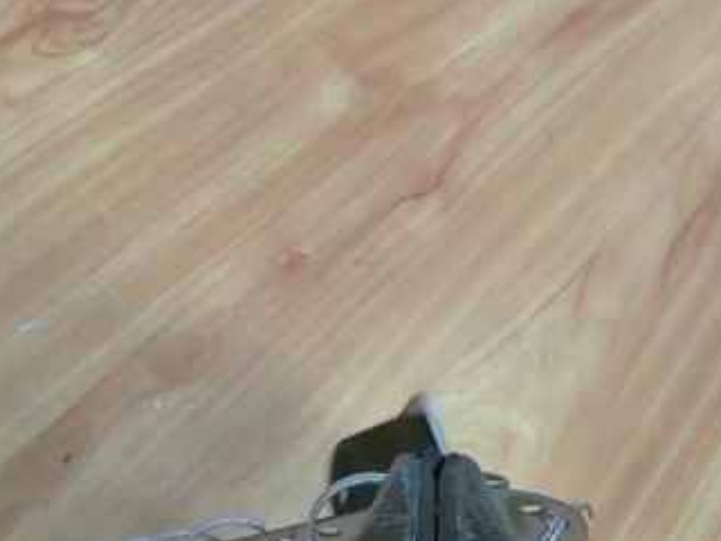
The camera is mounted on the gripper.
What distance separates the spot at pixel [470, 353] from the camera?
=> 32.3 centimeters
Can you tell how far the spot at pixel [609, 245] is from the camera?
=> 36.5 centimeters
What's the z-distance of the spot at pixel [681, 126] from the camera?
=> 40.3 centimeters
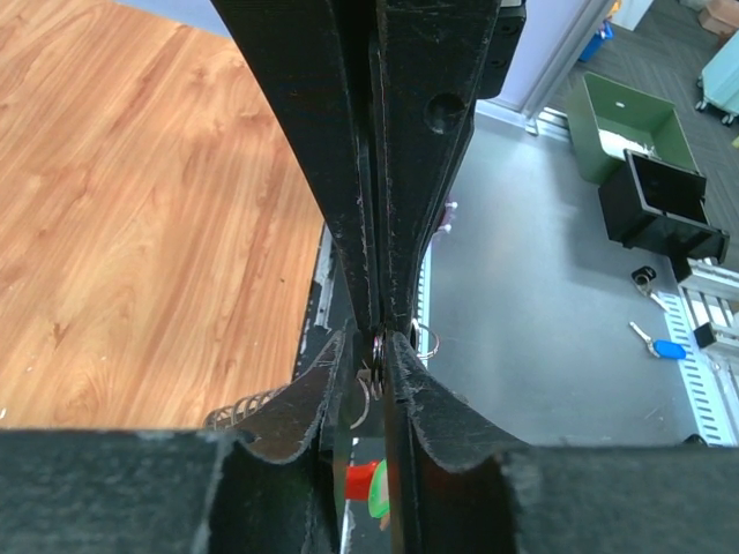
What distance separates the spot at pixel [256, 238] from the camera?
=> 54.2 centimeters
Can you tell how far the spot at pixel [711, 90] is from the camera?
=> 310.0 centimeters
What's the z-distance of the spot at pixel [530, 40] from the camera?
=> 75.4 centimeters
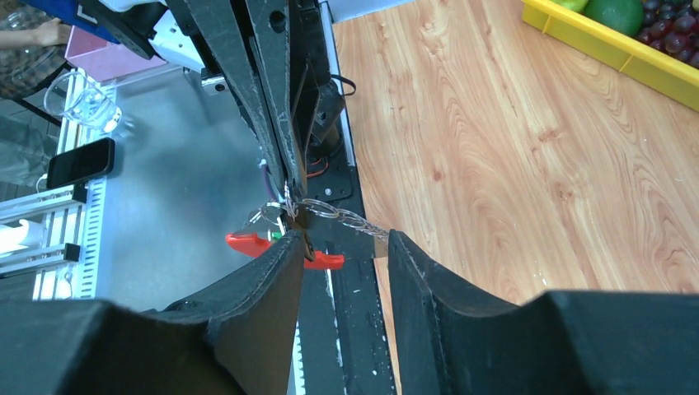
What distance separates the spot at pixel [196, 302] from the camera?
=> 7.5 centimeters
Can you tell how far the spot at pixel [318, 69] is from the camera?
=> 21.2 centimeters
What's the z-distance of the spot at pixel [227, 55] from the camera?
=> 16.1 centimeters
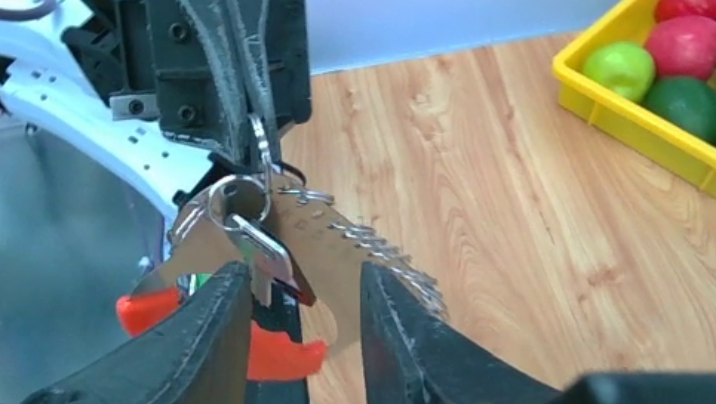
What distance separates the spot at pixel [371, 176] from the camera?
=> 68.3 centimeters
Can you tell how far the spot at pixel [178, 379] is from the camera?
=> 7.9 centimeters
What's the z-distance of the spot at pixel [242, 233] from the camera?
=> 17.6 centimeters
